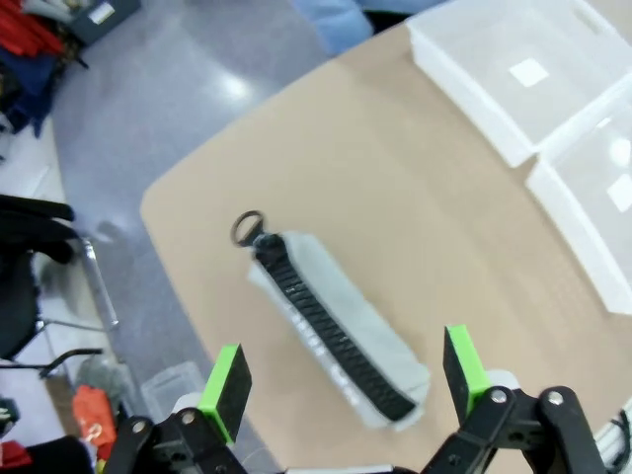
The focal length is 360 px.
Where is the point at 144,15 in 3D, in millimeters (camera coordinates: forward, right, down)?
(1879, -1177, -1540)

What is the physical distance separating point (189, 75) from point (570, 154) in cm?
180.4

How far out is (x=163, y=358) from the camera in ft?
4.529

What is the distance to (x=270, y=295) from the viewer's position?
403mm

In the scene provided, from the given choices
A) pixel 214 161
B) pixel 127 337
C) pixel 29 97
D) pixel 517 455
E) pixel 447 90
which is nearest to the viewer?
pixel 517 455

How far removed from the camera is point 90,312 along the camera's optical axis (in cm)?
147.8

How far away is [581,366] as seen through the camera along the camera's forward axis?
0.320 m

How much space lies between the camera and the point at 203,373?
1.339 metres

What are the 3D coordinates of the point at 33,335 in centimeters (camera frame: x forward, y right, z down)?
(106.8, -113.5, 36.8)

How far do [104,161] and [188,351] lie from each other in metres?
1.111

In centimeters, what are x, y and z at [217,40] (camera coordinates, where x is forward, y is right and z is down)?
(167.8, -54.5, -109.2)

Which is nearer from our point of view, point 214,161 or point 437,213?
point 437,213

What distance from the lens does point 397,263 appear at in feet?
1.263

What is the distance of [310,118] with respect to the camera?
0.437 m

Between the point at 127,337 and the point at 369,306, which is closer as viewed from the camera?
the point at 369,306

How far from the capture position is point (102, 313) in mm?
1476

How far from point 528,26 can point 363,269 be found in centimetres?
45.4

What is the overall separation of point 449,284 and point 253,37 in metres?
1.758

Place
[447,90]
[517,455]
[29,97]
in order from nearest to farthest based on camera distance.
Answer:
[517,455], [447,90], [29,97]

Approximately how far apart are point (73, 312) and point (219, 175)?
1.592 m

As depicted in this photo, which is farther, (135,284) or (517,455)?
(135,284)

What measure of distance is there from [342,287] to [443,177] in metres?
0.173

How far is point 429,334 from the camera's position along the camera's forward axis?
364 millimetres
